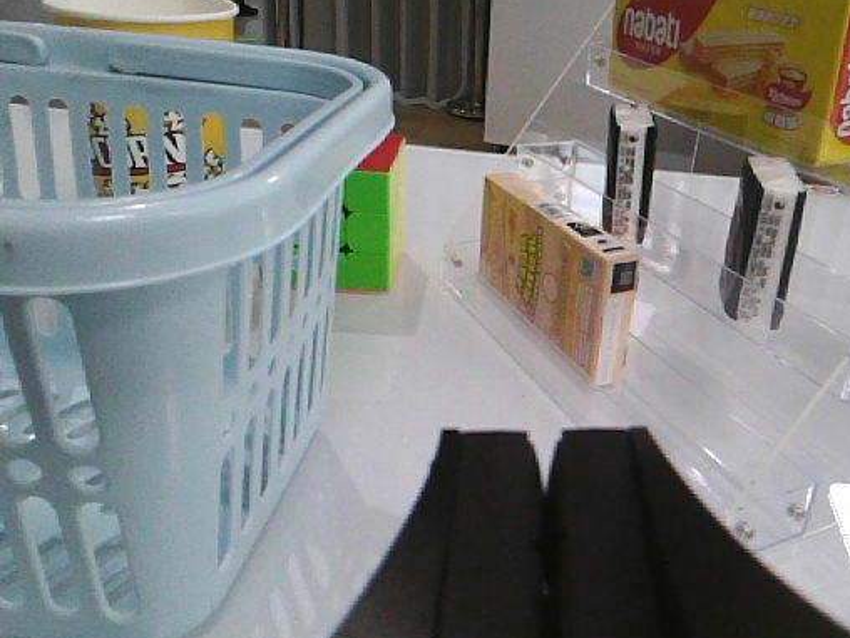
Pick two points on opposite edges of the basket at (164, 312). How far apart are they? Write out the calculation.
Physical size ≈ 25.7 cm
Opposite edges: (196, 41), (196, 625)
Size in the image = 625 - 41 = 584 px
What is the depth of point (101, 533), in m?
0.272
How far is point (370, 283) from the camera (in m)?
0.576
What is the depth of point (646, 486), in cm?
9.8
